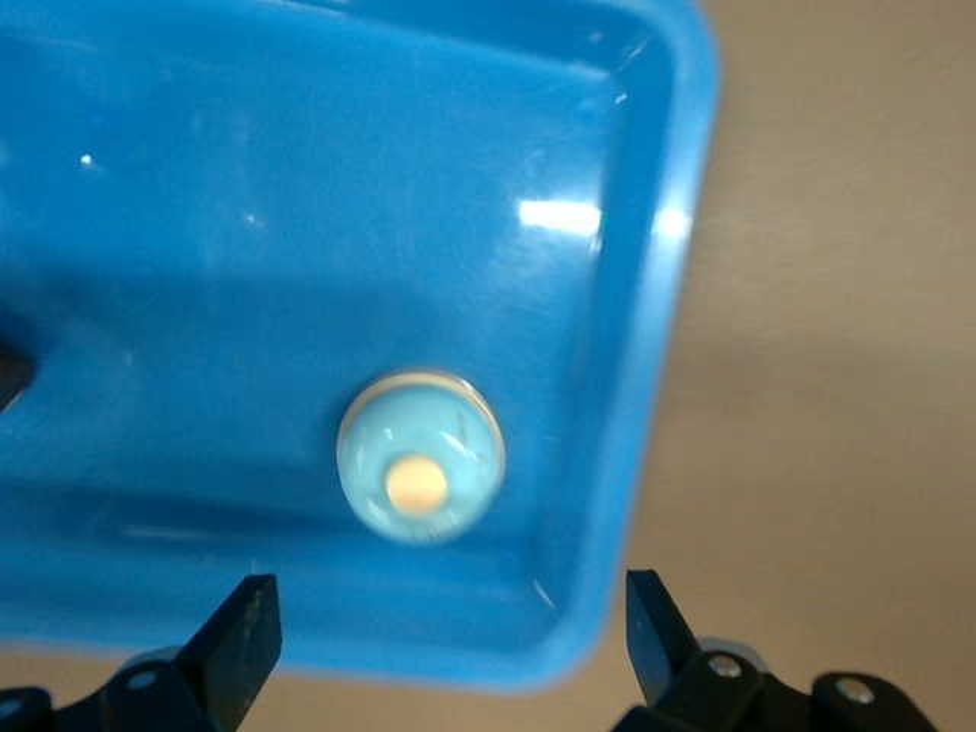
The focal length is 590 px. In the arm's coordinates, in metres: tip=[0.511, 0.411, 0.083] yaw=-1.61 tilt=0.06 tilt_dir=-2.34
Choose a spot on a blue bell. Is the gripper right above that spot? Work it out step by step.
Blue bell: at (420, 456)
Going straight down, the gripper lands at: (453, 514)
Error right in the picture ~ -0.012 m
Error up in the picture ~ 0.023 m
Picture right, in the arm's axes = (cos(yaw), sin(yaw)) = (cos(-1.61), sin(-1.61)) = (-0.039, -0.999)
Picture up, in the arm's axes = (-sin(yaw), cos(yaw)) = (0.999, -0.039)
Move = error right * picture right + error up * picture up = -0.012 * (-0.039, -0.999) + 0.023 * (0.999, -0.039) = (0.023, 0.011) m
Goal = tip + move = (0.511, 0.411) + (0.023, 0.011) = (0.534, 0.422) m
Length of the move = sqrt(0.023**2 + 0.011**2) = 0.025 m
Lined up (within 0.02 m)? 0.025 >= 0.02, so no
